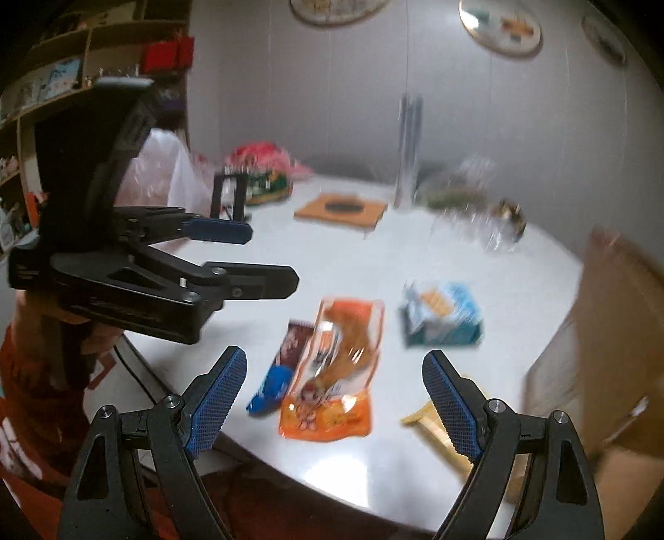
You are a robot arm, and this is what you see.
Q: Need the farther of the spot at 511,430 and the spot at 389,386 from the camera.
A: spot at 389,386
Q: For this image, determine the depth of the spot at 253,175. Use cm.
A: 58.7
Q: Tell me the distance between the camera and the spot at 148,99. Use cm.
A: 6.7
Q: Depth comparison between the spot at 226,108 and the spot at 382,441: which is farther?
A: spot at 226,108
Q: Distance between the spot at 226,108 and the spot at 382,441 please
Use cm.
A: 185.9
